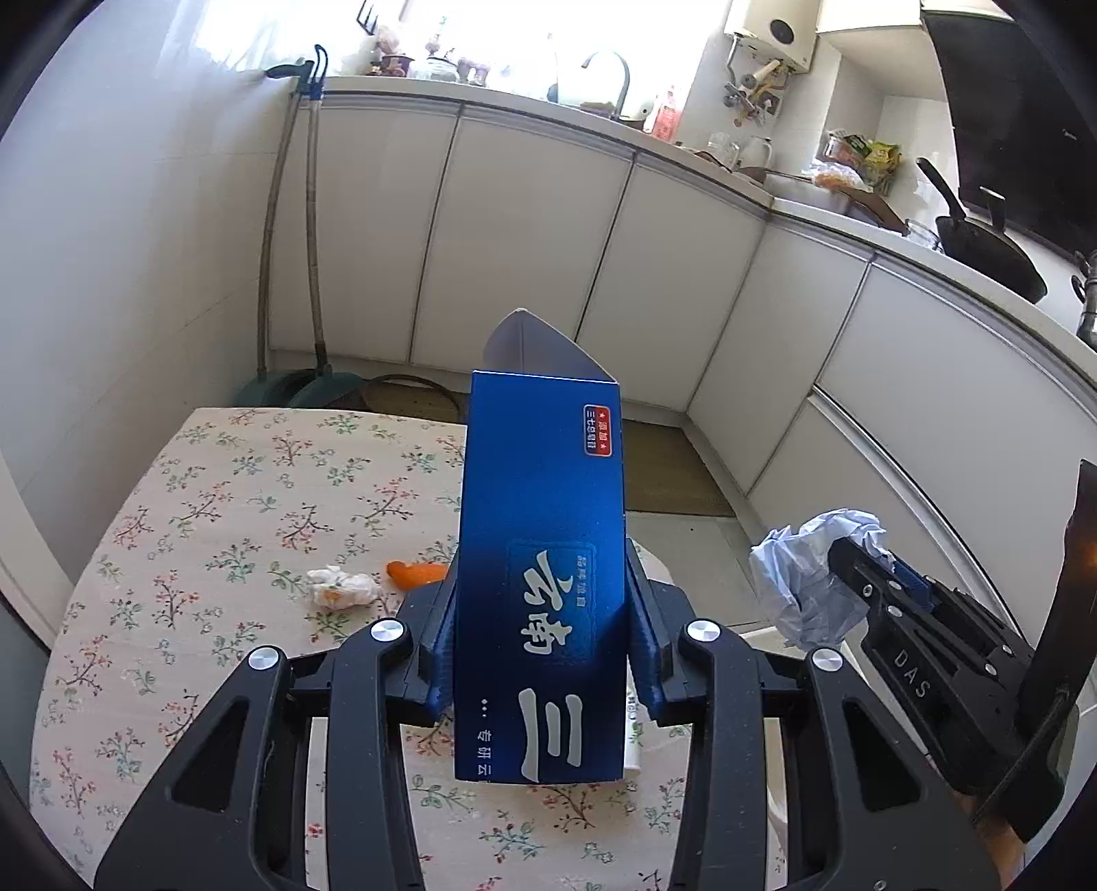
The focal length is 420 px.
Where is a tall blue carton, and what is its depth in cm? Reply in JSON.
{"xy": [542, 626], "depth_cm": 8.9}
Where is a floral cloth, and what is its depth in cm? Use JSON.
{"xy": [253, 499], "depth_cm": 34.5}
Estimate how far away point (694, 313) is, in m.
1.043
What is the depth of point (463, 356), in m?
1.031
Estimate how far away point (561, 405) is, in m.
0.105
